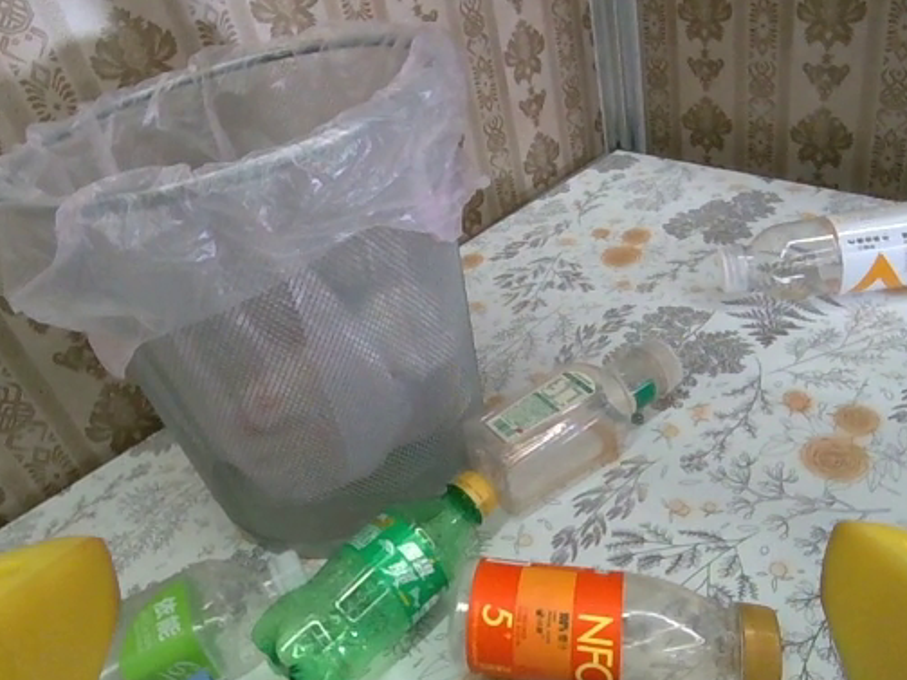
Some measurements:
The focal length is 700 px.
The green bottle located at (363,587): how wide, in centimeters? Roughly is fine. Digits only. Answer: 6
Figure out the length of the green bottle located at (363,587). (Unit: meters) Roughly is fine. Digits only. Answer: 0.15
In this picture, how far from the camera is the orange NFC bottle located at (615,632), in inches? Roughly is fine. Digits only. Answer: 13
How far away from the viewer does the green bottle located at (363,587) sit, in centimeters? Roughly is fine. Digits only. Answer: 38
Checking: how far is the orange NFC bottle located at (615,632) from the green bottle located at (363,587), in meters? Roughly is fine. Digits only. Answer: 0.14
